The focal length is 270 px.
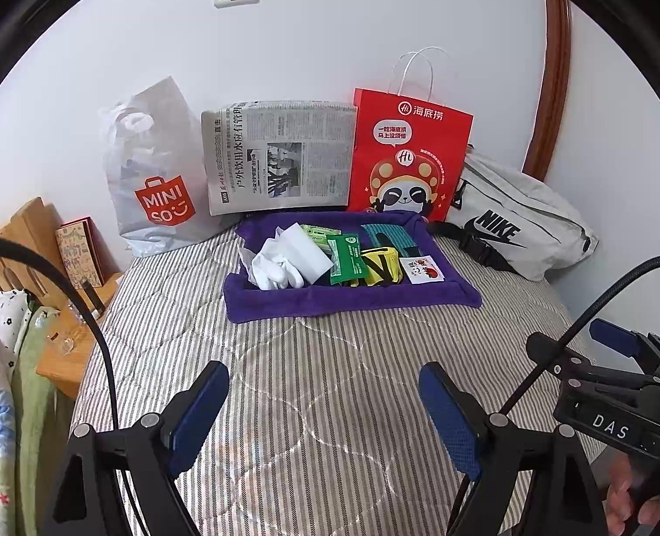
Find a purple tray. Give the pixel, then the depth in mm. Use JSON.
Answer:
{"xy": [350, 301], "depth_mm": 361}

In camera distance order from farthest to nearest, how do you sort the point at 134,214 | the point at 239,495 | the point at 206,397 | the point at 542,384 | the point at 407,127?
the point at 407,127, the point at 134,214, the point at 542,384, the point at 239,495, the point at 206,397

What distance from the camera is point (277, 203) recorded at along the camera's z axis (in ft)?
1.598

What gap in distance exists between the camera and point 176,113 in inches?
11.80

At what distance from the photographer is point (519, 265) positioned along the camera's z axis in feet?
1.545

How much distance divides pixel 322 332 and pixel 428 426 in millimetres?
181

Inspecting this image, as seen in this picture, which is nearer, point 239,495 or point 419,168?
point 239,495

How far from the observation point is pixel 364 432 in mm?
243

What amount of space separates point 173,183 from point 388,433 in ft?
1.467

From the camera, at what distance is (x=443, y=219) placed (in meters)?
0.562

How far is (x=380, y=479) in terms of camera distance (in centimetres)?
20.1

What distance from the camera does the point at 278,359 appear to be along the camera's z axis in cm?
30.8

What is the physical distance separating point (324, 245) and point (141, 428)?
398 millimetres

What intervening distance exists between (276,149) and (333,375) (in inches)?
14.88

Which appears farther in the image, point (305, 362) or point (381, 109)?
point (381, 109)

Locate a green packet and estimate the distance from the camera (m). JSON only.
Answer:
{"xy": [348, 262], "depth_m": 0.390}

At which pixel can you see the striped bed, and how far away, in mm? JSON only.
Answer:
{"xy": [329, 382], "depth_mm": 290}

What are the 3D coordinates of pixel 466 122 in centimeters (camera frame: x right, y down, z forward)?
(26.5, -29.0, 42.0)

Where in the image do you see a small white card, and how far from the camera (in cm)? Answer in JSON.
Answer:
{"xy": [425, 270], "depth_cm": 41.7}

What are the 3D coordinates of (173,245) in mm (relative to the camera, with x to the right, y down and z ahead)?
(-295, -47, 446)

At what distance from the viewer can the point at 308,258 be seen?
369 mm
